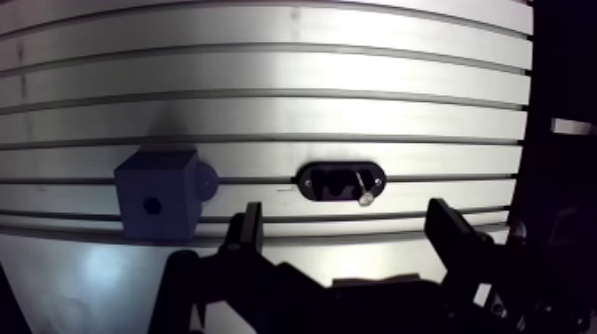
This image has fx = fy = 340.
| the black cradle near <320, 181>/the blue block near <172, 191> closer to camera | The blue block. |
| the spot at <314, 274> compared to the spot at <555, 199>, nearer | The spot at <314, 274>. |
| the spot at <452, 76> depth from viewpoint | 0.36 metres. |
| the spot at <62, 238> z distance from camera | 0.39 metres. |
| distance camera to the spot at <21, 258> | 0.39 metres. |
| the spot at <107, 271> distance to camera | 0.41 metres. |
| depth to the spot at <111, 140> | 0.37 metres. |
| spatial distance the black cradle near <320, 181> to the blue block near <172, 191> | 0.16 metres. |
